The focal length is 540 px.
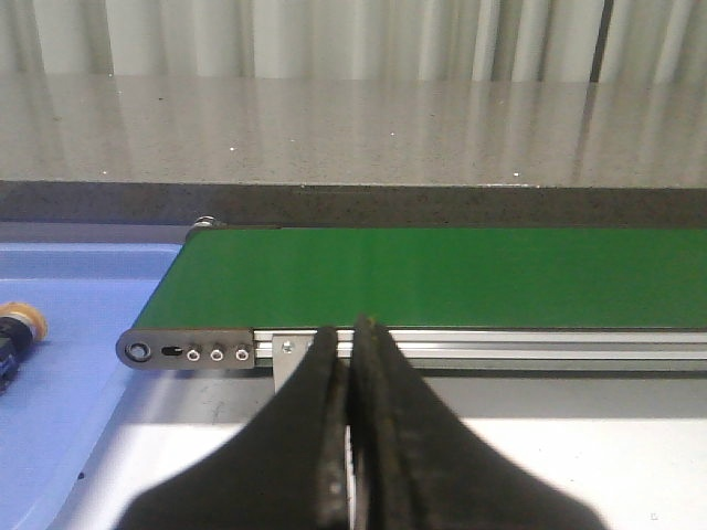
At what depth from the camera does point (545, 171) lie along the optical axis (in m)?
0.54

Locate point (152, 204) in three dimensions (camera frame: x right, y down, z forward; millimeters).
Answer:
(-188, -33, 508)

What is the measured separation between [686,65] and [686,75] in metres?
0.02

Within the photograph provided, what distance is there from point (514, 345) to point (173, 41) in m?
0.97

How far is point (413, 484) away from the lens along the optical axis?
6.4cm

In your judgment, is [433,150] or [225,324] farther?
[433,150]

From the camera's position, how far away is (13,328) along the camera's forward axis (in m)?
0.39

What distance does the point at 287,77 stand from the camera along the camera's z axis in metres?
1.09

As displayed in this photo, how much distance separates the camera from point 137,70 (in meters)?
1.07

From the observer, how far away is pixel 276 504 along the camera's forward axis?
0.190 ft

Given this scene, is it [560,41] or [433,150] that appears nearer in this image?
[433,150]

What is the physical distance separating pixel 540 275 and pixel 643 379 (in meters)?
0.11

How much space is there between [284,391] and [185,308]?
0.919 feet

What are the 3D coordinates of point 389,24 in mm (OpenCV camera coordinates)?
(68, -421, 1062)

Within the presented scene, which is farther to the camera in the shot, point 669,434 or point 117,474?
point 669,434

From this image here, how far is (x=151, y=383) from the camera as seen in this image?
383 millimetres

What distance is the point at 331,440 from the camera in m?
0.08

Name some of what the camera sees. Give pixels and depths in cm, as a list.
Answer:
- blue tray (77, 320): 45.7 cm
- button (17, 335): 39.5 cm
